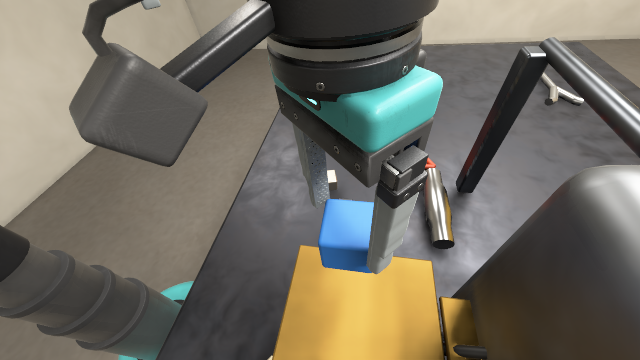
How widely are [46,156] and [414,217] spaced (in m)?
2.656

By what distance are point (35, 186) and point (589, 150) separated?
3.047 m

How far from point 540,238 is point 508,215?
43.4cm

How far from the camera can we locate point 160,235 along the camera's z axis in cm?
152.4

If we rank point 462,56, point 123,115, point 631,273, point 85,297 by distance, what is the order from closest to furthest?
point 123,115 → point 631,273 → point 85,297 → point 462,56

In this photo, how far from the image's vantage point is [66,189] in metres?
1.876

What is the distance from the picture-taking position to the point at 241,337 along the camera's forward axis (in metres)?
0.434

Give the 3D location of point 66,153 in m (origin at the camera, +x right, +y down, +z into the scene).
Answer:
(-2.051, -0.214, 2.005)

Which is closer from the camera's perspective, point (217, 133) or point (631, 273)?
point (631, 273)

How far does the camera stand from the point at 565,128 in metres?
0.710

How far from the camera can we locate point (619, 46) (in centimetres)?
257.5

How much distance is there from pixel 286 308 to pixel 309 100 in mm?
271

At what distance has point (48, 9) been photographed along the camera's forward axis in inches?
72.18

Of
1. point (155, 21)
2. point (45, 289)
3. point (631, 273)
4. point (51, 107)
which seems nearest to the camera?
point (631, 273)

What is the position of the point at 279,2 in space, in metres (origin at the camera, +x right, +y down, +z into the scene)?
(-0.012, -0.051, 0.071)

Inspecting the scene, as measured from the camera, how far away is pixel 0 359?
45.18 inches

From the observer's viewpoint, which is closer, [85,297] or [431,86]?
[431,86]

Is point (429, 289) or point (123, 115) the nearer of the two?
point (123, 115)

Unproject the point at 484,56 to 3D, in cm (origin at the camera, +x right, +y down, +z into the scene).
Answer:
(69.2, -52.0, 104.3)

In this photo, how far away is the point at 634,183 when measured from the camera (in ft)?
0.475

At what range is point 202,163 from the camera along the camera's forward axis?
1935 mm

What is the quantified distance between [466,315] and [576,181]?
0.649ft

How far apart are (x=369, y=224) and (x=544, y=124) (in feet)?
2.723
